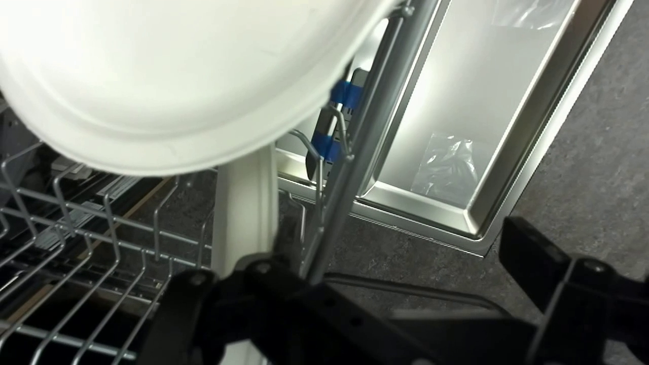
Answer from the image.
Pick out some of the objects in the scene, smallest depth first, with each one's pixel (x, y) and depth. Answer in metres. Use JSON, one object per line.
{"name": "stainless steel dishwasher door", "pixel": [484, 99], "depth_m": 0.630}
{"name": "clear plastic bag", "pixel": [446, 173], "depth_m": 0.680}

